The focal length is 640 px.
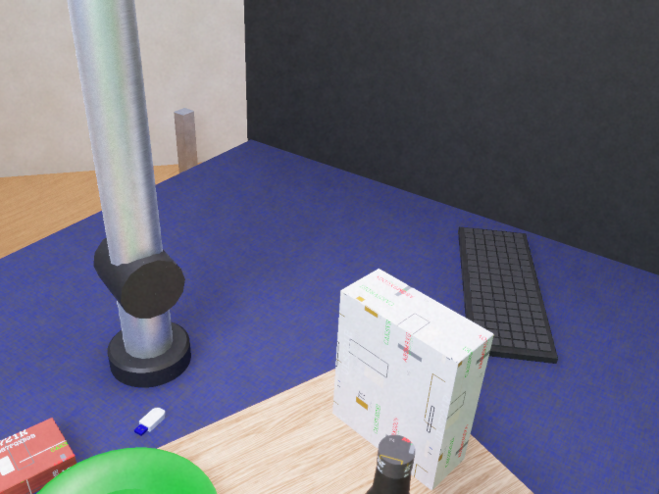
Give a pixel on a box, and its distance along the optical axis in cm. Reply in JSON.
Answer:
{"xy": [408, 371], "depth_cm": 70.4}

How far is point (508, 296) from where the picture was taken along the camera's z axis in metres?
1.056

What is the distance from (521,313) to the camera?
40.13 inches

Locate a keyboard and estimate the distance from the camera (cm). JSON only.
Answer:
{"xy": [505, 294], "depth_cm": 106.2}

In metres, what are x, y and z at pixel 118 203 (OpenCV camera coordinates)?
(-0.242, -0.050, 0.741)

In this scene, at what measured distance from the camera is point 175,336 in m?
0.910

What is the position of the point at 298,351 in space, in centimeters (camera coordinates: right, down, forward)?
(-4.5, 15.4, 94.7)

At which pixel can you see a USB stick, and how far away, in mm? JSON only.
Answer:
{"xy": [150, 420], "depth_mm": 813}

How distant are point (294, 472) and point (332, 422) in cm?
9.1

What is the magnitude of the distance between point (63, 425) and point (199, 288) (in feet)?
1.049

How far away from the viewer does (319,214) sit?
50.85 inches

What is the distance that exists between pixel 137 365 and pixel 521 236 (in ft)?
2.427

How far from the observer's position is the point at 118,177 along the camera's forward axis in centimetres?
72.5

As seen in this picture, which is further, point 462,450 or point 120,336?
point 120,336

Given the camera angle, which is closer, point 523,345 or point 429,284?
point 523,345

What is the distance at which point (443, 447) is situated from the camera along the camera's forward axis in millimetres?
718

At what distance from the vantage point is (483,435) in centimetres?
82.6

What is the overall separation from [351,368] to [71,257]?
1.977 feet

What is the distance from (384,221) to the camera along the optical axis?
1.280 m

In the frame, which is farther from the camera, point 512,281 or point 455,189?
point 455,189
